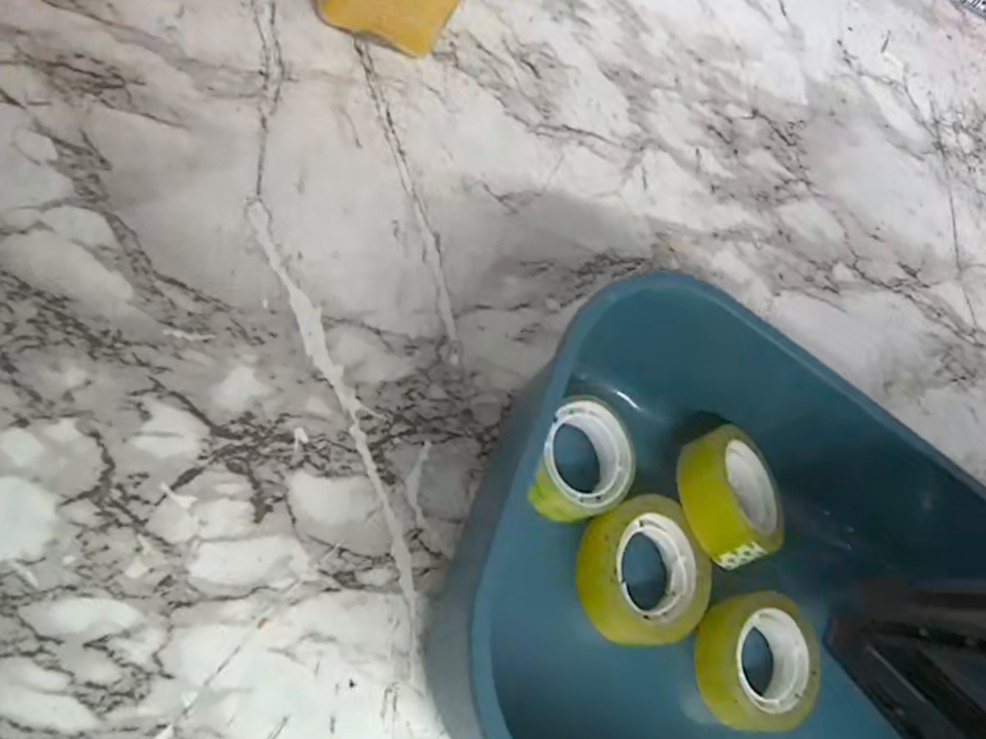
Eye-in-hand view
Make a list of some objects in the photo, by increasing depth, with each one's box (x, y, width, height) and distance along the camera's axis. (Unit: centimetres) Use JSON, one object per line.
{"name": "yellow tape roll", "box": [529, 398, 106, 125], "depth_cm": 28.9}
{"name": "yellow tape roll", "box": [576, 495, 133, 150], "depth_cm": 29.4}

